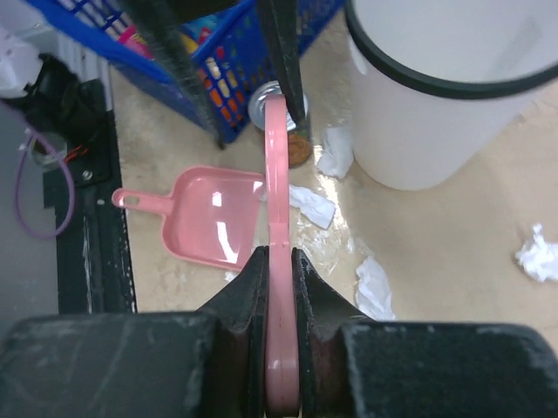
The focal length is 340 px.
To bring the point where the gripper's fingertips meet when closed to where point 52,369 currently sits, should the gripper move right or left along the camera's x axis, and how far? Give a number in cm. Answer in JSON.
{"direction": "left", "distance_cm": 2.0}

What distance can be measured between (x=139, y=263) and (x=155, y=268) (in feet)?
0.091

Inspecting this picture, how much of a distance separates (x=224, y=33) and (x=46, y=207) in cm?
40.3

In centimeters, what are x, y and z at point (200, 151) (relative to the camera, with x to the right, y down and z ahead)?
(-13.5, -9.9, 53.8)

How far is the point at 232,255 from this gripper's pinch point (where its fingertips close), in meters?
0.343

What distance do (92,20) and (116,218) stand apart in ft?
0.932

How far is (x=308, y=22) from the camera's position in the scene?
0.507 meters

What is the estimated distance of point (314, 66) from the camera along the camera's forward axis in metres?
0.555

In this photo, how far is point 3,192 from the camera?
1.822ft

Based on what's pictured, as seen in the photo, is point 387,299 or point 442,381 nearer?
point 442,381

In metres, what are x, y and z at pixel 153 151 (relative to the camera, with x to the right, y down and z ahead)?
(-0.212, -0.100, 0.548)

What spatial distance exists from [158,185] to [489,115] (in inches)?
17.50

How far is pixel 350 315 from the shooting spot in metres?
0.080

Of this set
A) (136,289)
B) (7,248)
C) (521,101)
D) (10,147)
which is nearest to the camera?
(521,101)

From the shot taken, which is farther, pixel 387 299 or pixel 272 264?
pixel 387 299

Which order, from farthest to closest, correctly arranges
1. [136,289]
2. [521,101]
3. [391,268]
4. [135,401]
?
[136,289], [391,268], [521,101], [135,401]

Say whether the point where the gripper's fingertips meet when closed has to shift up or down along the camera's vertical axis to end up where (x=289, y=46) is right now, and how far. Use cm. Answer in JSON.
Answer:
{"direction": "up", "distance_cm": 9.6}

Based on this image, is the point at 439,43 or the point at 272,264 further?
the point at 439,43

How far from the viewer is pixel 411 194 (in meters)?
0.474

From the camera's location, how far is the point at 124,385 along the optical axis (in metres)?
0.030

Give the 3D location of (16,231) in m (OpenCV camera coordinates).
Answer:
(-0.422, 0.026, 0.530)

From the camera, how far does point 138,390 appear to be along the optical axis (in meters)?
0.030

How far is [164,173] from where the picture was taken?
534mm

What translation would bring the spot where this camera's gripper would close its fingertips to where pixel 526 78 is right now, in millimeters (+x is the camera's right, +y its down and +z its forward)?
(168, -112, 85)

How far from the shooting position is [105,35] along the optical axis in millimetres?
358

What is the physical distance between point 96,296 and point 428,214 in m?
0.477

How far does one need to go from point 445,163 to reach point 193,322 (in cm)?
40.1
